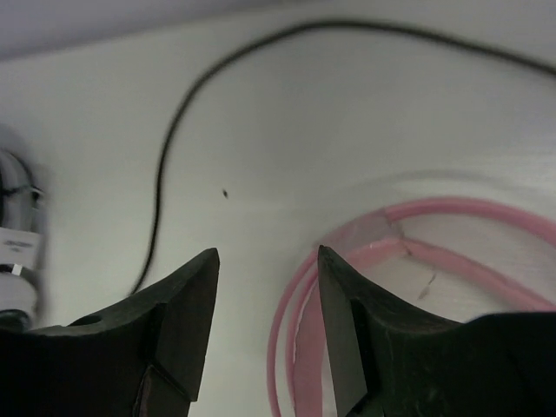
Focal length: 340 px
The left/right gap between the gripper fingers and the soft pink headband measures 68mm to the right.
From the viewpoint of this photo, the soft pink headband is 215mm away.
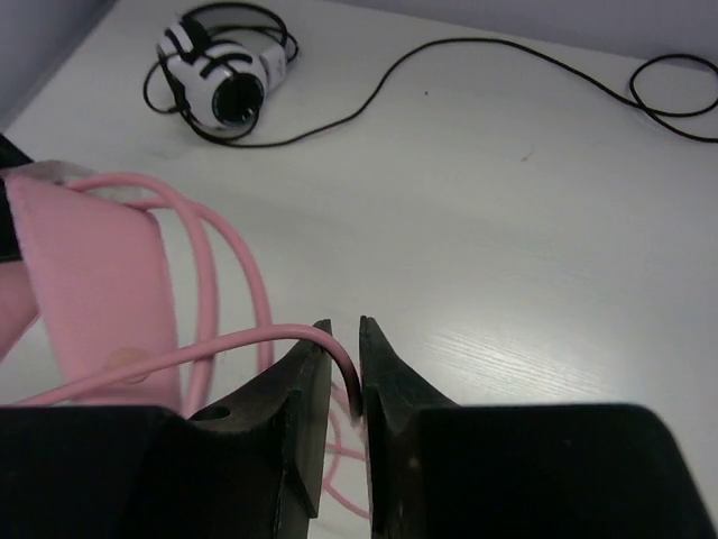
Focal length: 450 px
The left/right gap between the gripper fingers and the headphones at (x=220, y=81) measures 142mm to the left.
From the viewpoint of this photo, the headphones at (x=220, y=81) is 467mm away.
